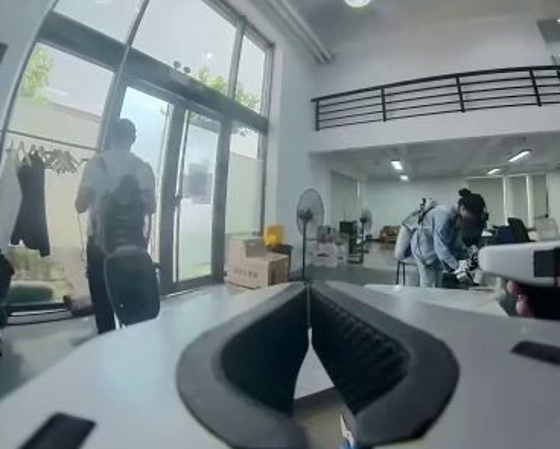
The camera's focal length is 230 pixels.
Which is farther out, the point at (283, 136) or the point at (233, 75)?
The point at (283, 136).
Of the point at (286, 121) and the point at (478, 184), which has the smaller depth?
The point at (286, 121).
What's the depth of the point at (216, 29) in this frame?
2.64 m.
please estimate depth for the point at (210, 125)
2.90 m.
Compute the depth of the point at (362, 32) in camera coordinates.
3.57 m.
